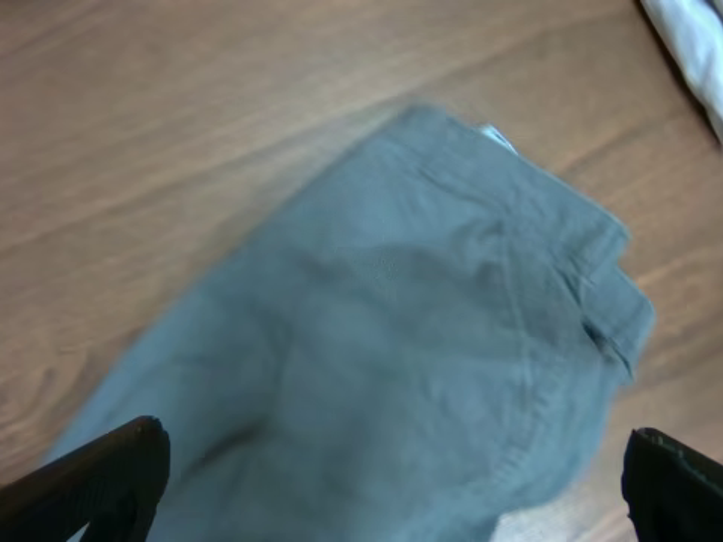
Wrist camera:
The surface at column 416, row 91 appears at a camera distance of 383 millimetres.
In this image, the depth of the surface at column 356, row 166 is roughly 372 millimetres.
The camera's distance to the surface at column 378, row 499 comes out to 367 millimetres.
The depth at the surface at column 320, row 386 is 370 millimetres.
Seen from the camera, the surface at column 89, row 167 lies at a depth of 369 millimetres.
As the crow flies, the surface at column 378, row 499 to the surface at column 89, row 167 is 324 millimetres.
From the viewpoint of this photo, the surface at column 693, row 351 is 389 millimetres away.
